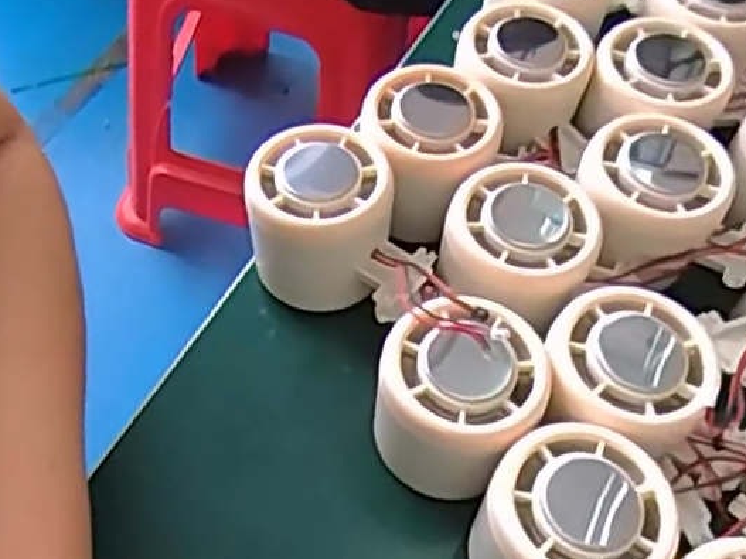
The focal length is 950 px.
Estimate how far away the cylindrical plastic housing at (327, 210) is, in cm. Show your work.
Edges: (329, 124), (329, 313)
Real size: about 7.4 cm
Size in pixels = 313 - 124 = 189 px
Distance from the camera = focal length * real size / size in pixels = 950 * 7.4 / 189 = 37.2 cm
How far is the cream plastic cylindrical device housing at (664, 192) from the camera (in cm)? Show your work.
Edges: (576, 180), (735, 180)
Real size: about 6.1 cm
Size in pixels = 735 - 576 = 159 px
Distance from the camera = focal length * real size / size in pixels = 950 * 6.1 / 159 = 36.4 cm
